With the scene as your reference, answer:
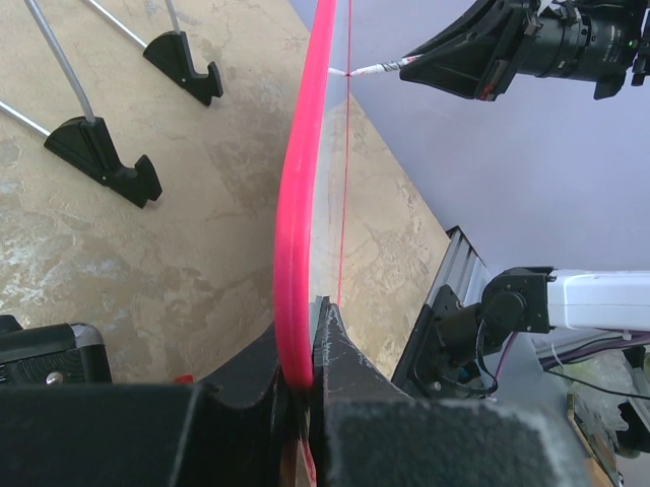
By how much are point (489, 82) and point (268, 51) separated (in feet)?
0.98

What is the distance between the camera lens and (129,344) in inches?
9.54

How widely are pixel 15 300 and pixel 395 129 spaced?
24.71 inches

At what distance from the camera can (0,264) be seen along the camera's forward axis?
0.21 meters

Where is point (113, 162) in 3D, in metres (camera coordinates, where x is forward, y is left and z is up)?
(0.267, 0.149, 0.057)

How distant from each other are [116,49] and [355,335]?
0.34 metres

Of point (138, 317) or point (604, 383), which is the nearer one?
point (138, 317)

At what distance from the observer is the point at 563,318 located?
0.40 meters

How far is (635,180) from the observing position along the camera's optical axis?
59.6cm

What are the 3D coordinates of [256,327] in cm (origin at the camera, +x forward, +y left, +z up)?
(31.8, 6.0, -6.5)

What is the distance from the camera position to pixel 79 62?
306 mm

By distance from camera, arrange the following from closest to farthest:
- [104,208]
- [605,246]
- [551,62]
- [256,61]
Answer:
1. [104,208]
2. [551,62]
3. [256,61]
4. [605,246]

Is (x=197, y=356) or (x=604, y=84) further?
(x=604, y=84)

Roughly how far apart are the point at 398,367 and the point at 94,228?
1.045 ft

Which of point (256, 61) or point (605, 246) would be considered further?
point (605, 246)

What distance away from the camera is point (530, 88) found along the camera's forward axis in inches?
23.76

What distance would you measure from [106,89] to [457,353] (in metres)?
0.45

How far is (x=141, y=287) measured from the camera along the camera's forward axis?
0.26 meters

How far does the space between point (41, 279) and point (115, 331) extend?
5.0 centimetres

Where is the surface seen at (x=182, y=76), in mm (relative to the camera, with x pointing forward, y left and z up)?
(369, 140, 160)

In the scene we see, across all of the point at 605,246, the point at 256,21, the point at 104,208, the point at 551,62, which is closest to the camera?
the point at 104,208

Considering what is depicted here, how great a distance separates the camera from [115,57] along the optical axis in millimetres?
334

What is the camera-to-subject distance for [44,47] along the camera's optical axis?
0.29m
